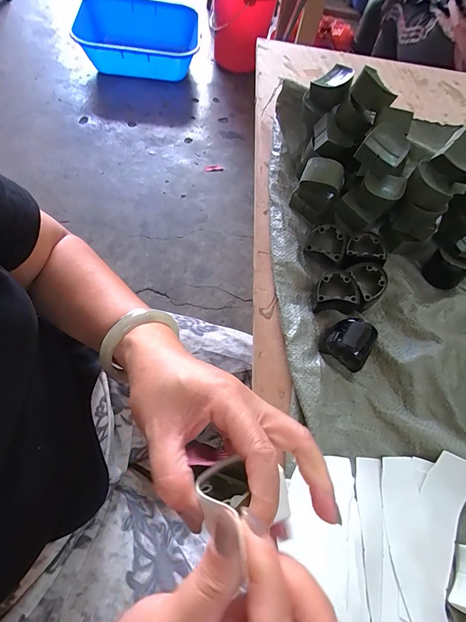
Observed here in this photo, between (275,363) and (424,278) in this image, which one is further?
(424,278)

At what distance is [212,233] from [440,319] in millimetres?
1039

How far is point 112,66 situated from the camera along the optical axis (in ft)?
5.351

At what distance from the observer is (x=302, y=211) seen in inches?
17.03

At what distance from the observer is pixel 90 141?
4.765 feet

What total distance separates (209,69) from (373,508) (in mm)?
2332

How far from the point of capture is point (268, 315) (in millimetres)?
368

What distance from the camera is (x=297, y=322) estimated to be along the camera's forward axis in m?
0.355

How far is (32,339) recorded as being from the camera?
246 millimetres

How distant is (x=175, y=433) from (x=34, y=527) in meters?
0.195

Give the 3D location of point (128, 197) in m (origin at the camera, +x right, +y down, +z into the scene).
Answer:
(-0.429, -0.467, 1.328)

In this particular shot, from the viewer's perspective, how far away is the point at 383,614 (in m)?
0.255

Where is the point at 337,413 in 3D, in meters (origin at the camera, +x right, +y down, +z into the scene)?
(0.105, 0.102, 0.324)

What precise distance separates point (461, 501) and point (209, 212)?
1.253 meters

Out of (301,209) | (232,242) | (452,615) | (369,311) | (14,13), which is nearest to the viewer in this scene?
(452,615)

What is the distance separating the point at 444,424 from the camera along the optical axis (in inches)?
12.66

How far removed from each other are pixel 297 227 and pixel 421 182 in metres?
0.145

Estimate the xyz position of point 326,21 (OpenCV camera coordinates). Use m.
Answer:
(0.598, -1.848, 2.058)

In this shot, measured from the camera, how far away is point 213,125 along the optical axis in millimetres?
1591

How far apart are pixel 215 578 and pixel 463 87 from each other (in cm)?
85.2

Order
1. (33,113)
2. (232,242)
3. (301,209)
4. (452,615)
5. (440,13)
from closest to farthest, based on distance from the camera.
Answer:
1. (452,615)
2. (301,209)
3. (440,13)
4. (232,242)
5. (33,113)

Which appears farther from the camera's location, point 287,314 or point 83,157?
point 83,157
